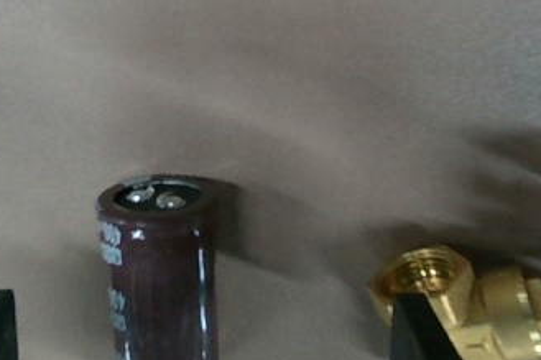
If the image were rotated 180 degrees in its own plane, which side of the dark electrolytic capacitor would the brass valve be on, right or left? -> left
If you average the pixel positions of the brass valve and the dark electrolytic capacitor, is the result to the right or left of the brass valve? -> left
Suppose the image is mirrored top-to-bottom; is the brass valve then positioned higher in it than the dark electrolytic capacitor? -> yes
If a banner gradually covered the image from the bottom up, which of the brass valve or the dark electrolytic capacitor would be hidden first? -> the brass valve
